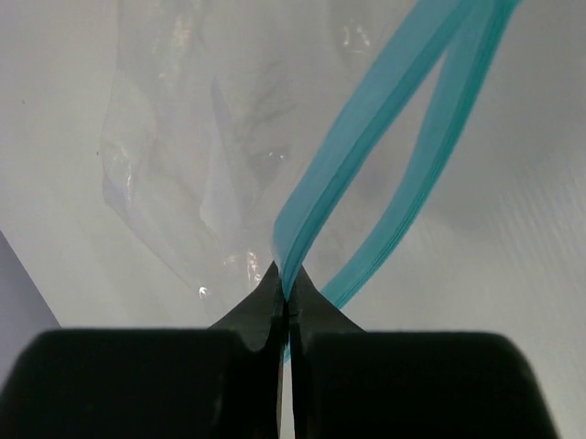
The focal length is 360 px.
How far from the camera would you say the zip-top bag seen at (184, 155) is? Don't use digits.
twenty-three centimetres
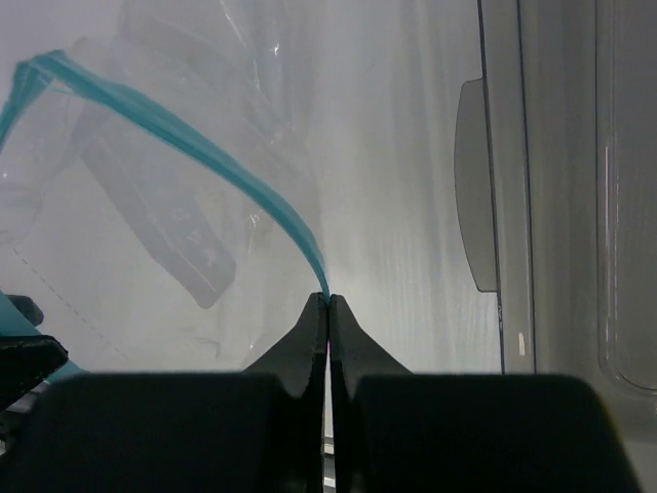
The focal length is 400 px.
How far from the camera would you say the blue zipper strip seen at (206, 151) is? Don't use digits.
thirty-one centimetres
